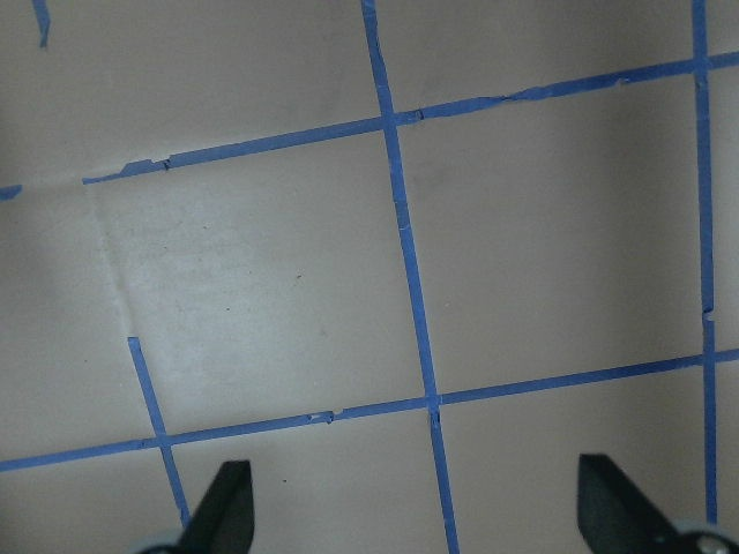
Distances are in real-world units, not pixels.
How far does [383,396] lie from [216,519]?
364 millimetres

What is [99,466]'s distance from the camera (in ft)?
1.61

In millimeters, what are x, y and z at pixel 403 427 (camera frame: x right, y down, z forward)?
(24, 138, 479)

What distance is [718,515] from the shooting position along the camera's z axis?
19.51 inches

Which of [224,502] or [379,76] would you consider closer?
[224,502]

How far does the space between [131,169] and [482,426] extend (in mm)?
368

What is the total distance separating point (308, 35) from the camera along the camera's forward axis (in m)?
0.40

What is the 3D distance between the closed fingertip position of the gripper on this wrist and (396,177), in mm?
300

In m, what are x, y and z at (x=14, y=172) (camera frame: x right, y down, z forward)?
(-0.291, -0.081, 0.427)

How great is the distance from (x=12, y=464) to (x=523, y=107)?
0.55 meters

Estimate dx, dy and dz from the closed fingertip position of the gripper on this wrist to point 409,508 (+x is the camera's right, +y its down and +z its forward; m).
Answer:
(0.020, 0.160, 0.339)

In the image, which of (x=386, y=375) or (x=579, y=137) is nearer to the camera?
(x=579, y=137)

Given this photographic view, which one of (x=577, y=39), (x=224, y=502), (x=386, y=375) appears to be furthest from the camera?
(x=386, y=375)

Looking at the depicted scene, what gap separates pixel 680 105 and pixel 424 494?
1.293 ft

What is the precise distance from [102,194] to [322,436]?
278 mm

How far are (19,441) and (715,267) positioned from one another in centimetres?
63.0

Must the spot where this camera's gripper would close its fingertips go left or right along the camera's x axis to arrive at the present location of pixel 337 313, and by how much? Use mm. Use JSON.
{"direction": "left", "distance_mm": 44}

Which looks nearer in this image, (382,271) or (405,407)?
(382,271)

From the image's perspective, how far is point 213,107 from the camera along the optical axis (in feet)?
1.36

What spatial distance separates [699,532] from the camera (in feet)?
1.62

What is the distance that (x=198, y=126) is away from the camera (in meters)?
0.42

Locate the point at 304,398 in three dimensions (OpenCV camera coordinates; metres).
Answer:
(-0.064, 0.111, 0.473)

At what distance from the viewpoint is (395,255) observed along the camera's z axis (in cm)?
44.1

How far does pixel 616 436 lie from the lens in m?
0.48

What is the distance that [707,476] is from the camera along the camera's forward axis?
19.13 inches

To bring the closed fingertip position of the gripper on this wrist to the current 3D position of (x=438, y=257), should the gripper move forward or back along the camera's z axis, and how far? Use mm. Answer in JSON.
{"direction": "forward", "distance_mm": 282}

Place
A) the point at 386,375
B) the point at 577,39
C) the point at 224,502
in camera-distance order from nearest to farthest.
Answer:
the point at 224,502 < the point at 577,39 < the point at 386,375
